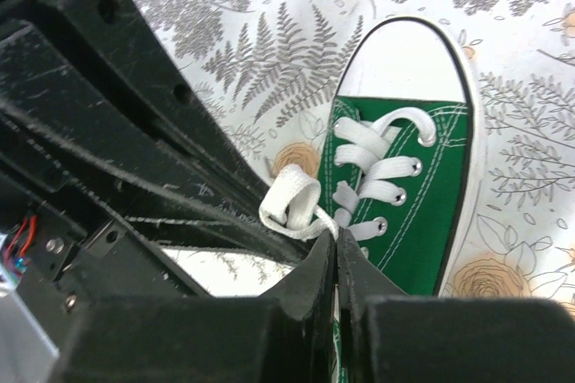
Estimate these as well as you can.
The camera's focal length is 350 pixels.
1. Quick sanity check: is the shoe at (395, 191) closer than 30 mm to the end effector tips?
No.
